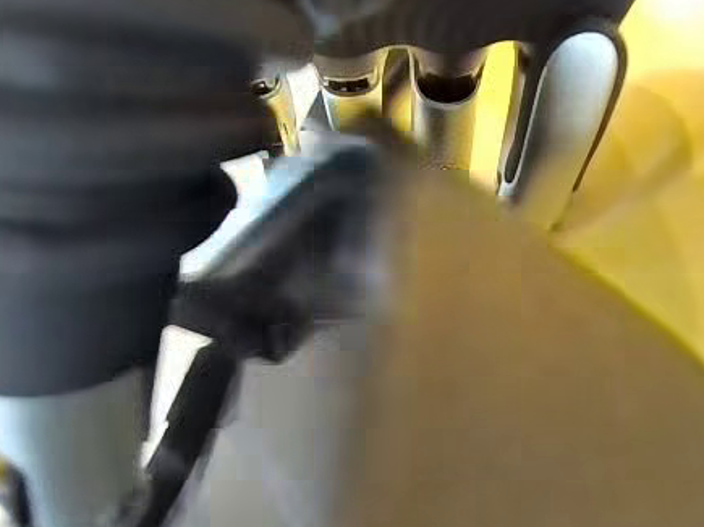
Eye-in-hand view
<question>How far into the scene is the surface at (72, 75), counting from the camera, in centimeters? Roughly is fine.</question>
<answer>5</answer>
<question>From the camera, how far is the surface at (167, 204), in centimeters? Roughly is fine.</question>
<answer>6</answer>
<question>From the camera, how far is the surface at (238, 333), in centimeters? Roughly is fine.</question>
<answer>10</answer>
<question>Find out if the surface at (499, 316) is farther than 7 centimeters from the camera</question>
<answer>Yes</answer>
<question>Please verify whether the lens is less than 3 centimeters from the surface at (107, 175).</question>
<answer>No</answer>
